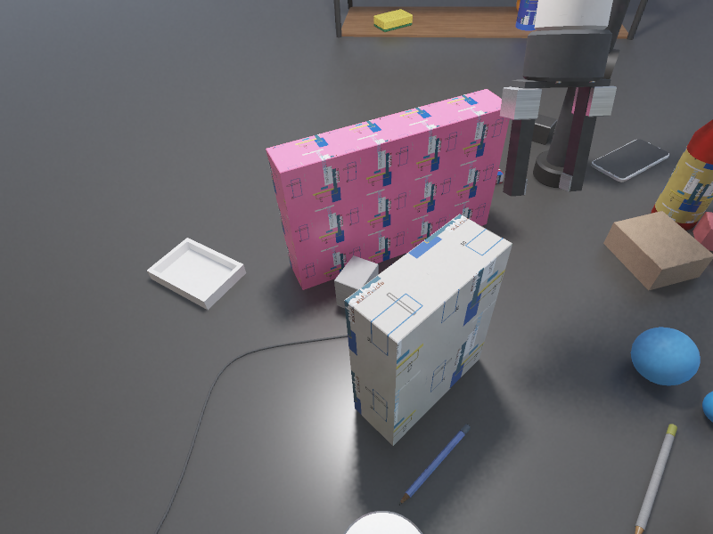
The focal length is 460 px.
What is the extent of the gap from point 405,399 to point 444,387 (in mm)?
98

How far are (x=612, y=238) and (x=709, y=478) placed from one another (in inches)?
13.30

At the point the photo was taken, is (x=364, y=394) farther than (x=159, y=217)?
No

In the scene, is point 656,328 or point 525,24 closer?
point 656,328

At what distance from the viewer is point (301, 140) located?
563 mm

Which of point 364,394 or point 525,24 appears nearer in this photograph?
point 364,394

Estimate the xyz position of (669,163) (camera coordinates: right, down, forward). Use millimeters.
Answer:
(577, -191, 843)

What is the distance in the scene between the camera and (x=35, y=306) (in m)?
0.67

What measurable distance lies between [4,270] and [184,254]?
28.6 cm

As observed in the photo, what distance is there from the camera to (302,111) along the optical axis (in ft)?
3.39

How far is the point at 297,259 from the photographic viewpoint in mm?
621

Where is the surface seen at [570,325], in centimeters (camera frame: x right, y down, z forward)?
(28.4, 7.7, 60.8)

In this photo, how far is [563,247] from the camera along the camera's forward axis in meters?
0.71

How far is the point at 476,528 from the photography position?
17.67 inches

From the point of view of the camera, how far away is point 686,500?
0.46 m

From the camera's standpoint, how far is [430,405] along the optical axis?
1.738 feet

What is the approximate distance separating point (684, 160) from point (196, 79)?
1.07m
